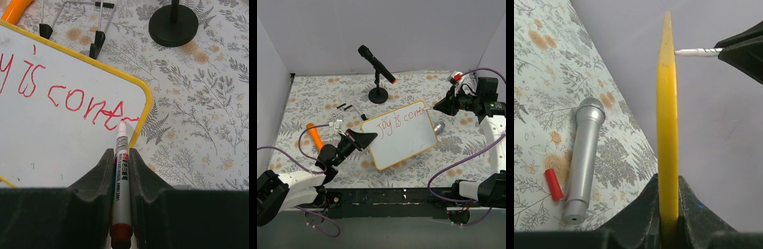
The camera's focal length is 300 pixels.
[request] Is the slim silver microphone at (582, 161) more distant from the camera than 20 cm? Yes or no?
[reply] Yes
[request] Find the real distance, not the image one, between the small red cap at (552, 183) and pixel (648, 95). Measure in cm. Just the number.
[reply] 45
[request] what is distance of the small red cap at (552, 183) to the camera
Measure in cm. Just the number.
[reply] 38
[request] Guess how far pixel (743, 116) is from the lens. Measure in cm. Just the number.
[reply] 71
